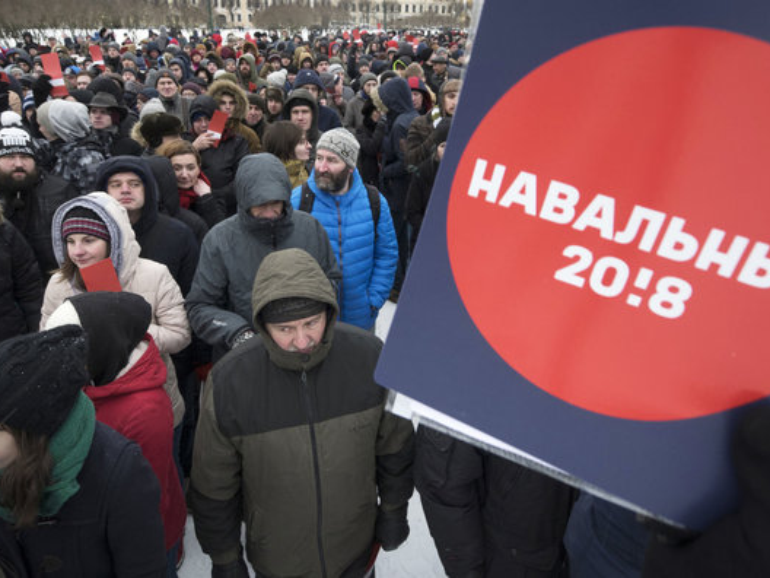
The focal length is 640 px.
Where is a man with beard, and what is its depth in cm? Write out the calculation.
Location: (352, 226)
Edge pixels: (327, 132), (374, 327)
Size in pixels = sqrt((374 - 327)^2 + (327 - 132)^2) = 201 px
Actual size: about 84.0 cm
Depth = focal length * actual size / size in pixels = 640 * 84.0 / 201 = 267.5 cm
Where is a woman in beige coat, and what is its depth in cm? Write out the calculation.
Location: (137, 275)
Edge pixels: (61, 205), (181, 418)
Size in pixels = sqrt((181 - 61)^2 + (418 - 205)^2) = 244 px
Actual size: about 78.9 cm
Depth = focal length * actual size / size in pixels = 640 * 78.9 / 244 = 207.0 cm
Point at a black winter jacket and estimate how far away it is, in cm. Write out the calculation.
Location: (156, 224)
Edge pixels: (114, 156), (191, 282)
Size in pixels = sqrt((191 - 114)^2 + (282 - 156)^2) = 148 px
Actual size: about 57.6 cm
Depth = focal length * actual size / size in pixels = 640 * 57.6 / 148 = 249.1 cm
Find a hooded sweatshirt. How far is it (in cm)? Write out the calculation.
Location: (129, 386)
Edge pixels: (94, 292), (181, 534)
Size in pixels = sqrt((181 - 94)^2 + (534 - 292)^2) = 257 px
Actual size: about 66.6 cm
Depth = focal length * actual size / size in pixels = 640 * 66.6 / 257 = 165.9 cm
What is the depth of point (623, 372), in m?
0.906
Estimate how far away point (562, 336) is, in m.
0.921
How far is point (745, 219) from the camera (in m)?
0.825
